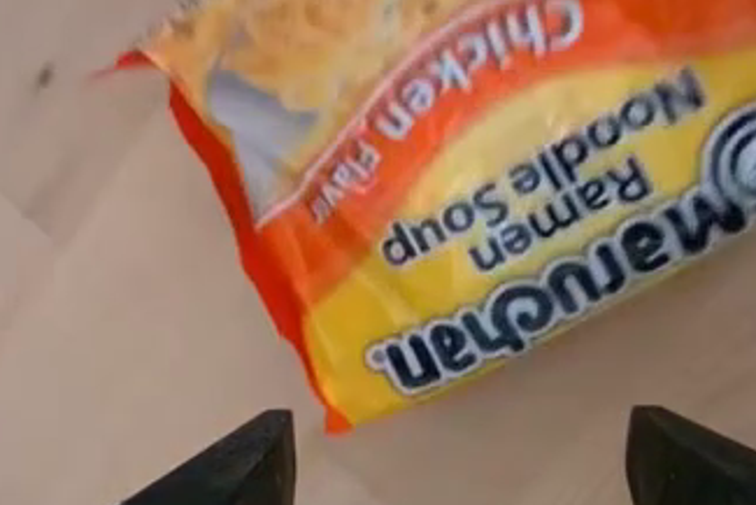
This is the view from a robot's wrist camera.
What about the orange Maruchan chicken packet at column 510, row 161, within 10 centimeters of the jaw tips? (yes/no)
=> yes
